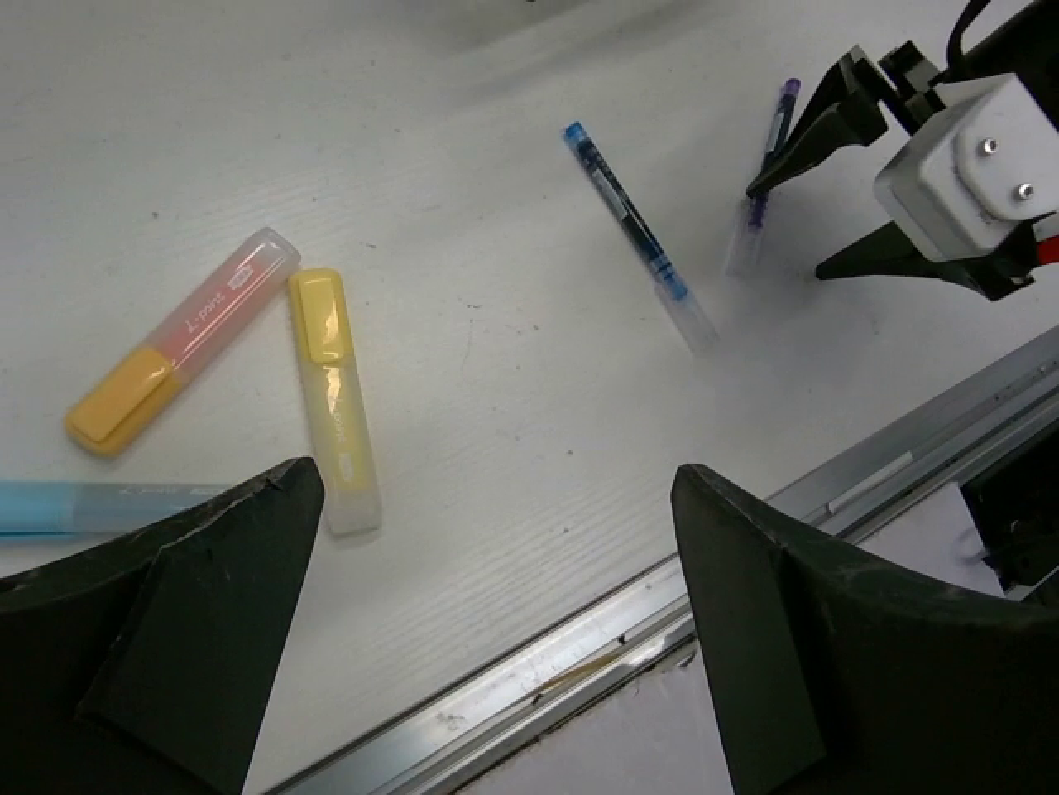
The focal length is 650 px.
how long the yellow highlighter at (331, 398) in real life
Give it in millimetres.
Answer: 119 mm
In three-dimensional space, how far apart are the orange highlighter at (182, 340) and the light blue pen at (100, 505) in millimetres?
Answer: 72 mm
the yellow highlighter at (331, 398) how wide
Give it in millimetres.
Answer: 23 mm
